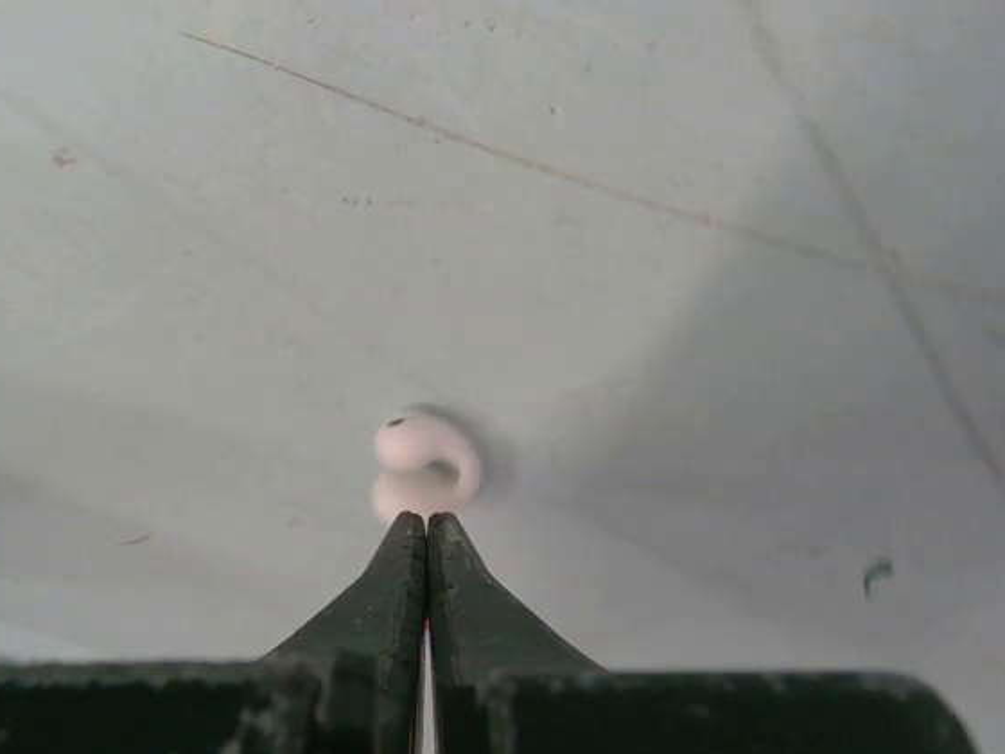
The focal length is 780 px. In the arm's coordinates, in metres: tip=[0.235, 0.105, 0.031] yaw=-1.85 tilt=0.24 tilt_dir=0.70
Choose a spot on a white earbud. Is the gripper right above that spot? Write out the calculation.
White earbud: pixel (424, 449)
Going straight down, the gripper lands at: (444, 448)
Offset right in the image ~ -0.004 m
Offset up in the image ~ 0.000 m
Image right, in the arm's axes = (cos(yaw), sin(yaw)) = (cos(-1.85), sin(-1.85)) = (-0.276, -0.961)
Image up, in the arm's axes = (-sin(yaw), cos(yaw)) = (0.961, -0.276)
Move = offset right * image right + offset up * image up = -0.004 * (-0.276, -0.961) + 0.000 * (0.961, -0.276) = (0.001, 0.004) m
New position = tip + move = (0.235, 0.105) + (0.001, 0.004) = (0.236, 0.109) m
Distance to move = sqrt(0.001**2 + 0.004**2) = 0.004 m
Lined up (within 0.02 m)? 0.004 < 0.02, so yes
